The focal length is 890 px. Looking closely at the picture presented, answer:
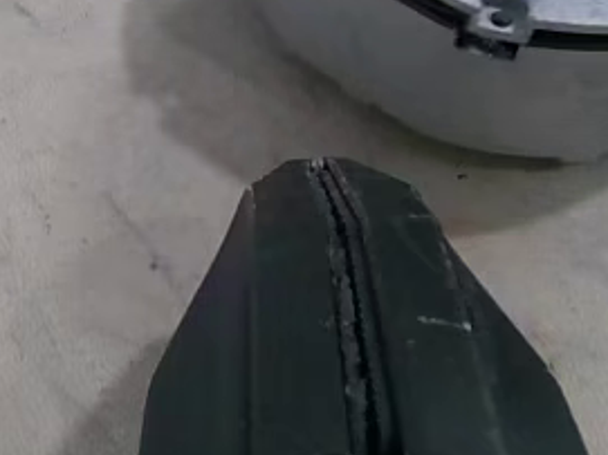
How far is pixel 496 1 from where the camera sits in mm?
105

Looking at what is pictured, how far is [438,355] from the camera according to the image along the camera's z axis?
67 millimetres

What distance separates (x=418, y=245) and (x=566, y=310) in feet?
0.154

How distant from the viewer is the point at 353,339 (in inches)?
2.64

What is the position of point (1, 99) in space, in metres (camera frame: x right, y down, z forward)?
(-0.047, -0.020, 0.133)

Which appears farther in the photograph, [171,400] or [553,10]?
[553,10]

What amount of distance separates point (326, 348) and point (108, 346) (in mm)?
54

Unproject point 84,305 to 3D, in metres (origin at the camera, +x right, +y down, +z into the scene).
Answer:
(-0.029, 0.010, 0.116)

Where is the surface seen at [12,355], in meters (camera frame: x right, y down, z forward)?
(-0.037, 0.016, 0.112)

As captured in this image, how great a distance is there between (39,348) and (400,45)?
6.0 cm

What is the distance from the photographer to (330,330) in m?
0.067

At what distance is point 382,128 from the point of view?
0.129m

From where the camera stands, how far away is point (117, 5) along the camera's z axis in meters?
0.143

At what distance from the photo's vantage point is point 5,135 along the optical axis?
12.9 centimetres

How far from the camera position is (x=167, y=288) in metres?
0.117

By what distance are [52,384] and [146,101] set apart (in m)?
0.045

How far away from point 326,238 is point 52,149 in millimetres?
65

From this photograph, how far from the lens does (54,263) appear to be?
0.119 metres

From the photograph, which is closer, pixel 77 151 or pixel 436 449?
pixel 436 449

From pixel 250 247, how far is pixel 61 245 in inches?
2.01

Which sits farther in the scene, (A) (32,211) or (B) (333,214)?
(A) (32,211)
